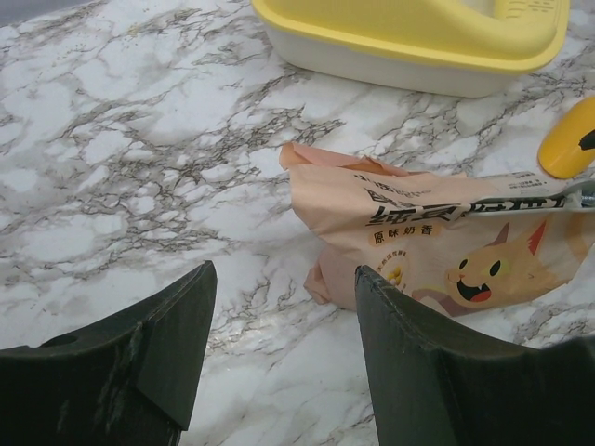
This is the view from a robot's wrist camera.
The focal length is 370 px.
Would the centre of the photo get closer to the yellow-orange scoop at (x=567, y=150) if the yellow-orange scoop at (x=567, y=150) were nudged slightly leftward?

yes

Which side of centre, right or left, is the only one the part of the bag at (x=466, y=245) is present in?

right

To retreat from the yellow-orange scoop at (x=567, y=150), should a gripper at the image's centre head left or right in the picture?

left

